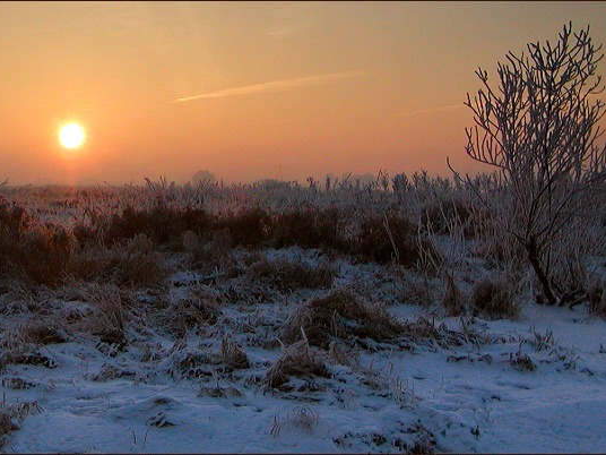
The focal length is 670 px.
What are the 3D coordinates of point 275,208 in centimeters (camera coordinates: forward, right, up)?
(1279, -53, 36)

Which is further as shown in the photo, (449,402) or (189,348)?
(189,348)

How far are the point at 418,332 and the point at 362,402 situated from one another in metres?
1.74

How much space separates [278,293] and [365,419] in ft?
11.6

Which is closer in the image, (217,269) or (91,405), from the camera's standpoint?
(91,405)

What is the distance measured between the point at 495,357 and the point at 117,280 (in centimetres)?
412

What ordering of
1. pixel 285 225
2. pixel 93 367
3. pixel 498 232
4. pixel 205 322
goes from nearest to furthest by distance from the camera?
pixel 93 367 < pixel 205 322 < pixel 498 232 < pixel 285 225

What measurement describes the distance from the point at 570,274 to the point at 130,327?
4630 millimetres

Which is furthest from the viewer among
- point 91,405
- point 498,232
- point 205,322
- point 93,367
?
point 498,232

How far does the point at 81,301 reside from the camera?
6.63 m

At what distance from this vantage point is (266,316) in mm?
6235

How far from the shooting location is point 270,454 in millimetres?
3547

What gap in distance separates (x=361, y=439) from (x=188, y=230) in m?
6.35

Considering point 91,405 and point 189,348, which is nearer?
point 91,405

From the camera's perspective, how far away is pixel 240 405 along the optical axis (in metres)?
4.19

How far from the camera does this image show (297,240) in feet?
32.0

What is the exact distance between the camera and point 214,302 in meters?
6.61

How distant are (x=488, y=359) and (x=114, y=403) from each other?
2.89 metres

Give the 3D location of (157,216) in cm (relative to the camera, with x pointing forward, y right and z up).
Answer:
(1026, -225, 17)

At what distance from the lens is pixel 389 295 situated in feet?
24.9

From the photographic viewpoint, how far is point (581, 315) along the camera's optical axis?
6701 millimetres

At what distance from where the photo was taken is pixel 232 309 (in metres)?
6.79

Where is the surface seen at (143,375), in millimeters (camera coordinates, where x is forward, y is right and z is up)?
(4690, -1135, -1047)
